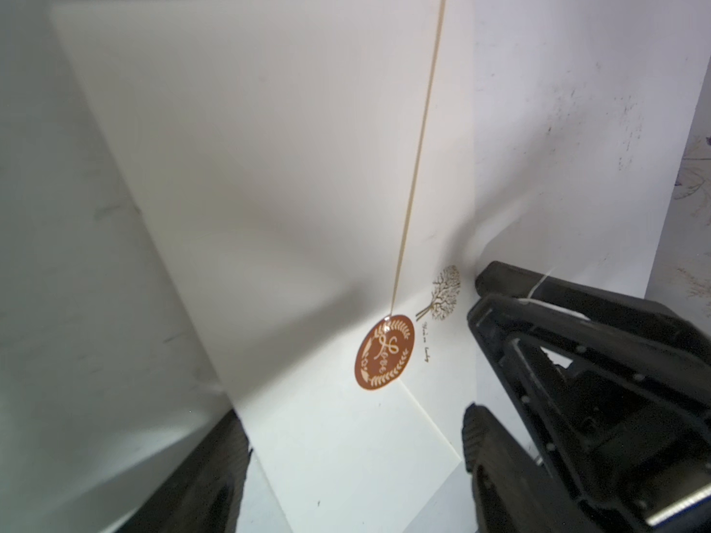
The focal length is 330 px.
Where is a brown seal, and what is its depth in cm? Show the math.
Pixel: (384, 352)
Opposite edges: (365, 389), (404, 316)
Size in pixels = sqrt((404 - 365)^2 + (389 - 316)^2) = 83 px
Physical size ≈ 3.0 cm
Depth = focal length * physical size / size in pixels = 330 * 3.0 / 83 = 11.9 cm
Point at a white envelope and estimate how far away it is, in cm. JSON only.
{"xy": [255, 100], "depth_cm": 7.3}
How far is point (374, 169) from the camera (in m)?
0.098
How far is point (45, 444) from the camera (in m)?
0.068
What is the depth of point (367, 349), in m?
0.119
